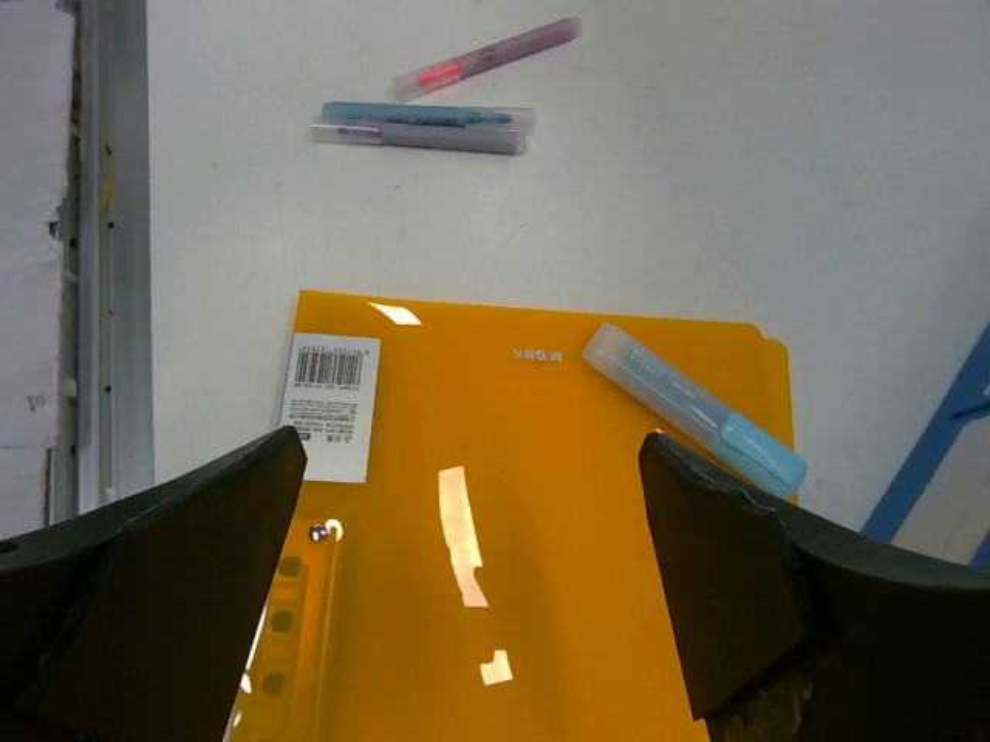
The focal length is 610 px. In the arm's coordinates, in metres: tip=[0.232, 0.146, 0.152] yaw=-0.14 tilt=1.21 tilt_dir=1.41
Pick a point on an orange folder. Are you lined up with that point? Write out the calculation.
Orange folder: pixel (469, 594)
Spot straight below the gripper: (462, 510)
Error right in the image ≈ 0.004 m
Error up in the image ≈ -0.037 m
Image right, in the arm's axes = (cos(yaw), sin(yaw)) = (cos(-0.14), sin(-0.14)) = (0.990, -0.140)
Image up, in the arm's axes = (-sin(yaw), cos(yaw)) = (0.140, 0.990)
Move = error right × image right + error up × image up = 0.004 × (0.990, -0.140) + (-0.037) × (0.140, 0.990) = (-0.001, -0.037) m
Goal = tip + move = (0.232, 0.146) + (-0.001, -0.037) = (0.231, 0.109) m
Length of the move = √((-0.001)² + (-0.037)²) = 0.037 m
Lined up (within 0.02 m)? 0.037 ≥ 0.02, so no
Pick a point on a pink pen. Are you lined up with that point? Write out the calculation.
Pink pen: pixel (413, 84)
Spot straight below the gripper: (462, 510)
Error right in the image ≈ -0.035 m
Error up in the image ≈ 0.243 m
Image right, in the arm's axes = (cos(yaw), sin(yaw)) = (cos(-0.14), sin(-0.14)) = (0.990, -0.140)
Image up, in the arm's axes = (-sin(yaw), cos(yaw)) = (0.140, 0.990)
Move = error right × image right + error up × image up = -0.035 × (0.990, -0.140) + 0.243 × (0.140, 0.990) = (-0.001, 0.245) m
Goal = tip + move = (0.232, 0.146) + (-0.001, 0.245) = (0.231, 0.391) m
Length of the move = √((-0.001)² + 0.245²) = 0.245 m
Lined up (within 0.02 m)? 0.245 ≥ 0.02, so no
